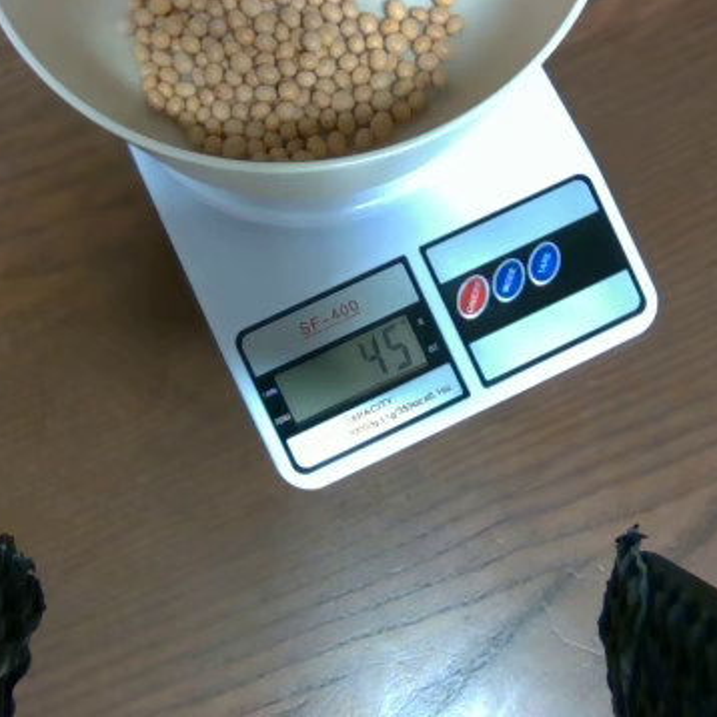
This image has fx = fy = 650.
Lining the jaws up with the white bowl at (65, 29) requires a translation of 78 mm left and 76 mm up.
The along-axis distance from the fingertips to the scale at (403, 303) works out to 147 mm.
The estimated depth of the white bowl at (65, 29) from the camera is 194 mm.
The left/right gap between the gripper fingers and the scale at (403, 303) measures 29 mm right.
